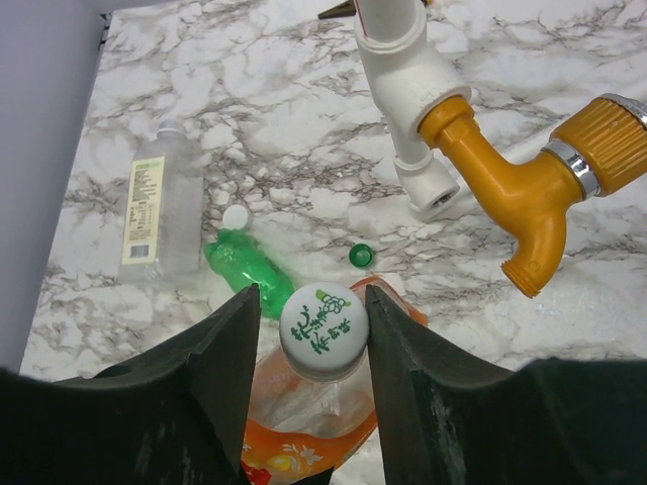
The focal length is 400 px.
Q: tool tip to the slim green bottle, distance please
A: 0.344 m
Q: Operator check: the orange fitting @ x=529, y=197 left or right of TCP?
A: right
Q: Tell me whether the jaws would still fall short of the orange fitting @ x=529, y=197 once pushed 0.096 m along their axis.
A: no
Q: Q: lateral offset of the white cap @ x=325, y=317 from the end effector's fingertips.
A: 0.005 m right
